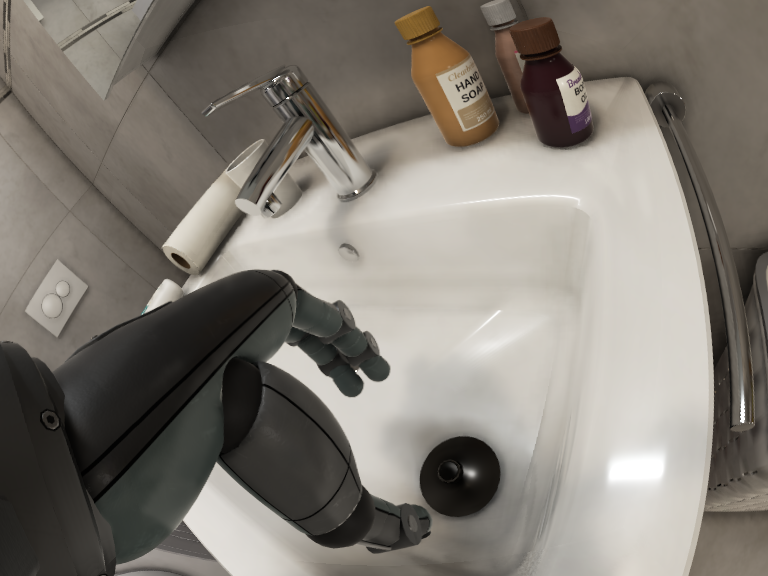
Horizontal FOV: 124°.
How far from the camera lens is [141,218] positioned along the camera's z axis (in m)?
1.12

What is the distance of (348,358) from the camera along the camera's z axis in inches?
8.21

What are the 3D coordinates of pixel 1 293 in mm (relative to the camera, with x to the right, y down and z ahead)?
(-1420, 20, 755)

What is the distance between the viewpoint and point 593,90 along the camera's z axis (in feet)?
0.91

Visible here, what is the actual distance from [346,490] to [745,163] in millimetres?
525

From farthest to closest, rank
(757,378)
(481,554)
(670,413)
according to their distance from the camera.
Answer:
(757,378), (481,554), (670,413)

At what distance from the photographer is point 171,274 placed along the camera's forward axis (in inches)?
54.06

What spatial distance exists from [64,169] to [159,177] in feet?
2.24

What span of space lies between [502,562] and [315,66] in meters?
0.56

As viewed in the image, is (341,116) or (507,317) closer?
(507,317)

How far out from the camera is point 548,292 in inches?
10.62

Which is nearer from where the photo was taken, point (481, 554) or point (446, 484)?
point (481, 554)

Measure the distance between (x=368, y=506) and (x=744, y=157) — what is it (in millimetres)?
518

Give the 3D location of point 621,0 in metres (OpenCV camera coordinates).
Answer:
(0.228, -0.277, 0.204)

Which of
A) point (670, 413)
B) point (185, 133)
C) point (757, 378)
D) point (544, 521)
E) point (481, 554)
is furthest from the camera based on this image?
point (185, 133)

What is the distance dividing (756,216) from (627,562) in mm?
510

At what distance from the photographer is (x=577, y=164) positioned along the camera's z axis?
227 mm

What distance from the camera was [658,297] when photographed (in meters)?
0.14

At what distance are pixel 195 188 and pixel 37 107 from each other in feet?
2.88

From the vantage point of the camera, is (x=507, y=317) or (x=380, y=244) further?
(x=380, y=244)

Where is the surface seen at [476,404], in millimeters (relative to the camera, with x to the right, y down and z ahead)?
(72, 91, 259)

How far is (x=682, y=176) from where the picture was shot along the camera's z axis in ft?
1.05

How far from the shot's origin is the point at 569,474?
0.12 meters
